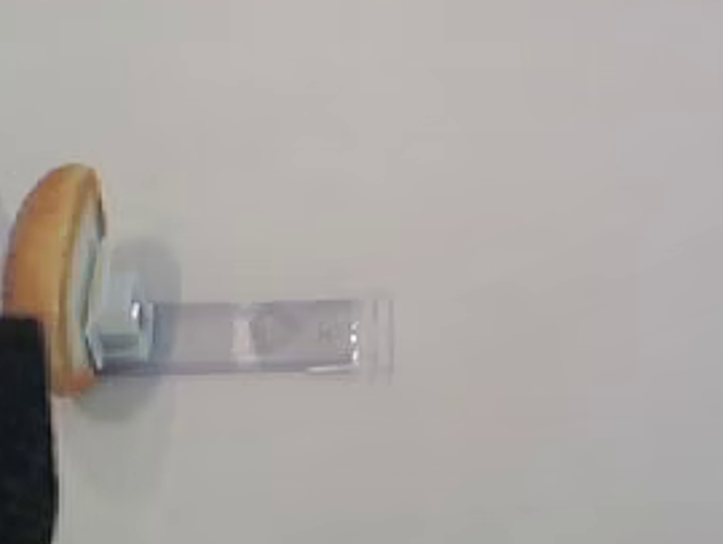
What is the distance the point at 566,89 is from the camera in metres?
0.67

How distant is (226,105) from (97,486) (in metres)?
0.20

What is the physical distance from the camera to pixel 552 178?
63.8 centimetres

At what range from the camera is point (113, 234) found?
0.63 meters

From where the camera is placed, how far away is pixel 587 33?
68.4 centimetres

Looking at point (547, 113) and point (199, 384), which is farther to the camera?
point (547, 113)

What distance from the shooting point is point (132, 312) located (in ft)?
1.87

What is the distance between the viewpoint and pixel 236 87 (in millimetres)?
676

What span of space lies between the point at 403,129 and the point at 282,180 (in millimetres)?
67

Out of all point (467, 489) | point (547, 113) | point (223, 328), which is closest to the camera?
point (467, 489)

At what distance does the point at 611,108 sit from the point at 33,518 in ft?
1.87

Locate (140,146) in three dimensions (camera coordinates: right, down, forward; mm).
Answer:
(-110, -63, 659)

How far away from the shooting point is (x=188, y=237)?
24.86 inches

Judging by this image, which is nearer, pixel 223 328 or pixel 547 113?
pixel 223 328

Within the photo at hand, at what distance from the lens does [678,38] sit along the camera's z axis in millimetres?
679

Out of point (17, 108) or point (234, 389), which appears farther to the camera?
point (17, 108)

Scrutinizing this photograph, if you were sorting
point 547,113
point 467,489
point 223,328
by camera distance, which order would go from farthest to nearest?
point 547,113 → point 223,328 → point 467,489

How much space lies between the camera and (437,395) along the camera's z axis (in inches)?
22.95

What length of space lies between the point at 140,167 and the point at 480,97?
0.17 metres

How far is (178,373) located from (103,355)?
1.32 inches

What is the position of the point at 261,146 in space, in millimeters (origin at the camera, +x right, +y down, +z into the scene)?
(-50, -63, 656)

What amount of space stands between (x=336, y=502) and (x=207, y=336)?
99 millimetres

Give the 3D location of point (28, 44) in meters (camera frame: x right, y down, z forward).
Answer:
(-0.176, -0.121, 0.698)
